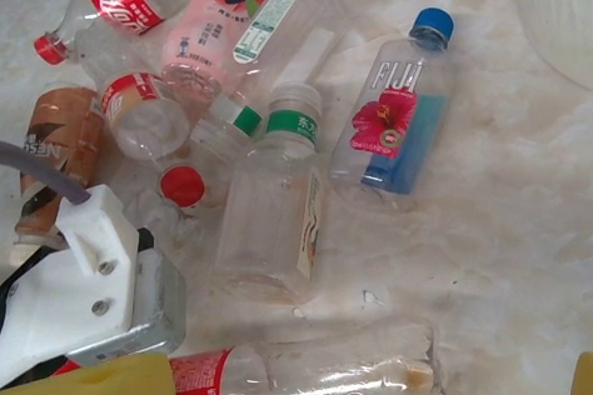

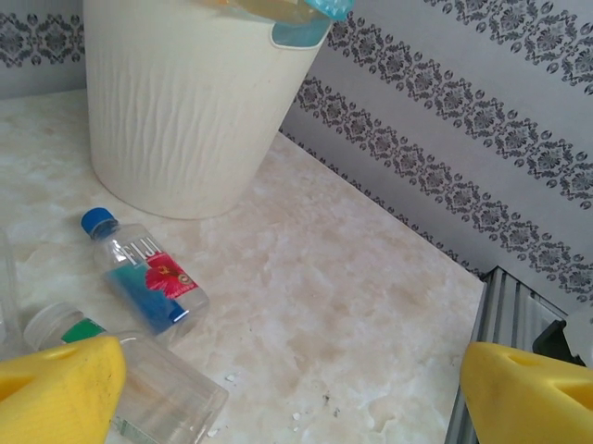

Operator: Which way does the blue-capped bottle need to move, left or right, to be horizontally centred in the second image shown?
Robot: right
